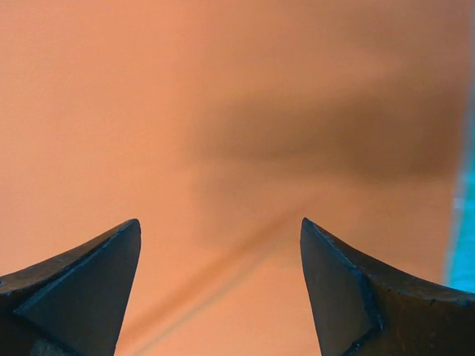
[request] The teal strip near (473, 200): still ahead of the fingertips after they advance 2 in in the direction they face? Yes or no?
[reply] No
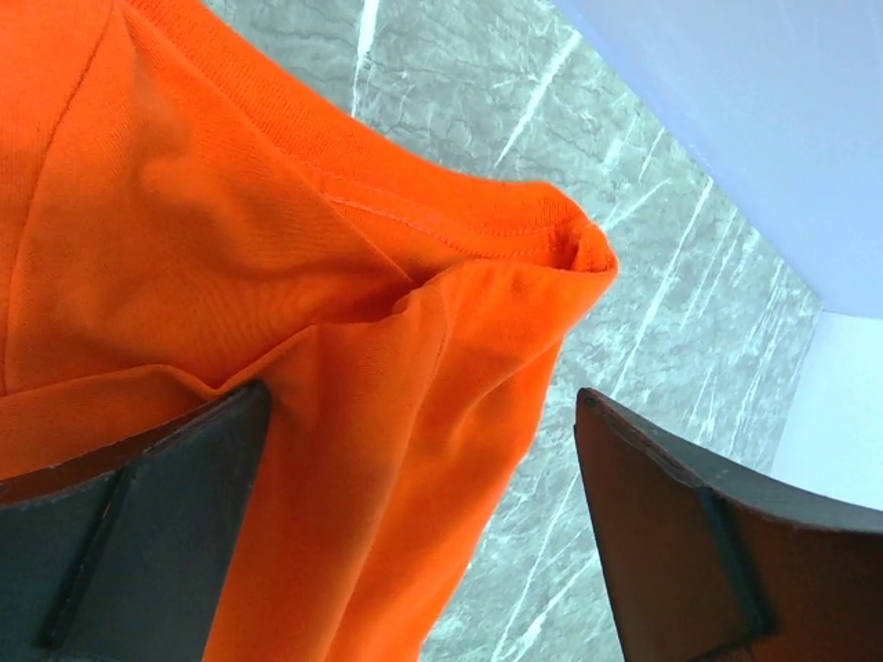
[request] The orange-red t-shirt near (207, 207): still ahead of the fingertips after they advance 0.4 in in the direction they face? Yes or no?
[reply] Yes
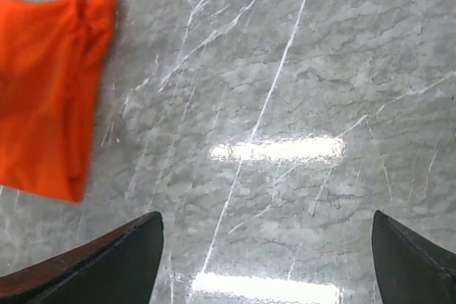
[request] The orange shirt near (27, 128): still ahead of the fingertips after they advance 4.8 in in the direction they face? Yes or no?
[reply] Yes
